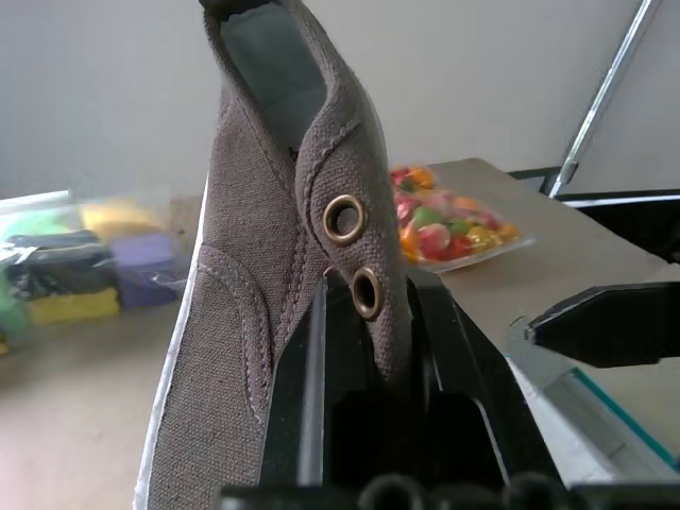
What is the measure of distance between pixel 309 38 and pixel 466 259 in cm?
36.1

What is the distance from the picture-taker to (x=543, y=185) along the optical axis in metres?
1.008

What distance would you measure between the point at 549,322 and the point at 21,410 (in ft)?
1.037

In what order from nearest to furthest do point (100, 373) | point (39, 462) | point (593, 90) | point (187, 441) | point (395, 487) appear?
point (395, 487) < point (187, 441) < point (39, 462) < point (100, 373) < point (593, 90)

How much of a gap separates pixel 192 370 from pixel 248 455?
0.025 m

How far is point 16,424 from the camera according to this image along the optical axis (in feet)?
0.847

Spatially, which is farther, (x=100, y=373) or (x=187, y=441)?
(x=100, y=373)

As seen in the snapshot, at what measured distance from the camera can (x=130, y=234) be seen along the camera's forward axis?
34.3 cm

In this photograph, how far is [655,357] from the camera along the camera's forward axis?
162mm

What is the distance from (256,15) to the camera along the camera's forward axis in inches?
4.38

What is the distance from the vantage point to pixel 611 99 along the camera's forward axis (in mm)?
887

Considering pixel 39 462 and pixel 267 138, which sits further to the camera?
pixel 39 462

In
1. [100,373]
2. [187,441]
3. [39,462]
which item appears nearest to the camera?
[187,441]

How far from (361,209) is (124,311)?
1.080ft

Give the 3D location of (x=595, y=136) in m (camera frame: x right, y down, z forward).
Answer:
(0.585, -0.276, 0.939)

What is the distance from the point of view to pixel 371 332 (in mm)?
65

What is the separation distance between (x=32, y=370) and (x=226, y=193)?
0.909 feet

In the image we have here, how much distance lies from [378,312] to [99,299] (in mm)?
323

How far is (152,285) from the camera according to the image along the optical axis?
33.4cm

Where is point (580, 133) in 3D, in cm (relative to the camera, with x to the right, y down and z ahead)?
(53.7, -27.6, 91.8)

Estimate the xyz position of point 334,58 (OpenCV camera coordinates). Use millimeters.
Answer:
(-1, -40, 83)

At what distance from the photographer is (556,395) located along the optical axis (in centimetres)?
29.3
